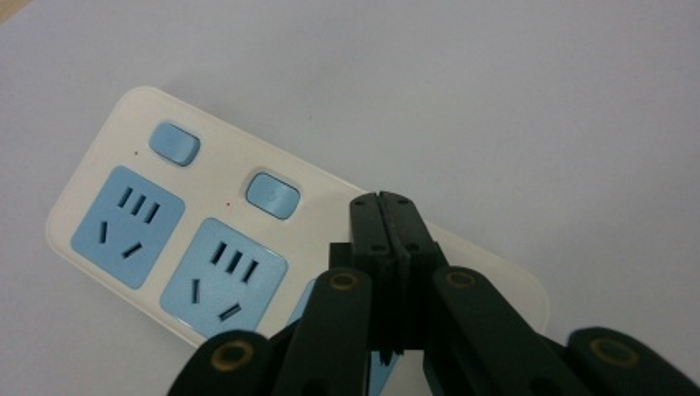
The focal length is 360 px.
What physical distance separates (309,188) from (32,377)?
15.0cm

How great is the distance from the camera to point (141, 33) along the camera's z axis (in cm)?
17.7

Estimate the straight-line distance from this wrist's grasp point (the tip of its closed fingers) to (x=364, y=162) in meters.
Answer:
0.04

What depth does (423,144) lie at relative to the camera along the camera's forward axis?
0.15 metres

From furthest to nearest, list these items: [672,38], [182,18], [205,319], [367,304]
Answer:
[182,18] → [672,38] → [205,319] → [367,304]

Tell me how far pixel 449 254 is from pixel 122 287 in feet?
0.36

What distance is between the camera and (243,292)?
11.5 cm

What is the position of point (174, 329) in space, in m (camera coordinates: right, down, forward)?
(-0.058, 0.043, 0.117)

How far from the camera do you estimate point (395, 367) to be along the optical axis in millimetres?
97

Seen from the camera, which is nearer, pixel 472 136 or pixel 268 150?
pixel 268 150

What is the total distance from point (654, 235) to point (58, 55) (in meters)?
0.28

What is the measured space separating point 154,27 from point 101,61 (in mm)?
32

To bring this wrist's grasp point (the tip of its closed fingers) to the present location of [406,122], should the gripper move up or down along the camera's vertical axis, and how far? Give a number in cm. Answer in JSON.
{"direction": "up", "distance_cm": 3.9}

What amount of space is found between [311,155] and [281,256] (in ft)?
0.17

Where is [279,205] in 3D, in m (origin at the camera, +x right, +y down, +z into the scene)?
(-0.023, 0.002, 0.118)

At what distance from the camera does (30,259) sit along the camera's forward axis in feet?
0.53

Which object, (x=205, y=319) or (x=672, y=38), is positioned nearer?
(x=205, y=319)

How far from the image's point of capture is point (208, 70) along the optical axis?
0.549 feet

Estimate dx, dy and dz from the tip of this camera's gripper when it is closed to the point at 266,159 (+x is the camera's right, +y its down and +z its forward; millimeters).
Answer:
(-38, -21, 9)

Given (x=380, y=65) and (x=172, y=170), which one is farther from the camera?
(x=380, y=65)

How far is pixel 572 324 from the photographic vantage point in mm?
130

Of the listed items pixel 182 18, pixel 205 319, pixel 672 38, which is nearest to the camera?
pixel 205 319

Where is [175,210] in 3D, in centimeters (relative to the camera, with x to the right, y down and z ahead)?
(-6.0, 0.4, 12.3)

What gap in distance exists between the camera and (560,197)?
0.455 ft

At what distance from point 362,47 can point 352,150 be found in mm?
48

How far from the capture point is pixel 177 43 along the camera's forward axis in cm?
17.3

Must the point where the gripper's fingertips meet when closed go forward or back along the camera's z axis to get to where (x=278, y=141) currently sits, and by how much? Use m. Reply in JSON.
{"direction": "forward", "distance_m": 0.042}
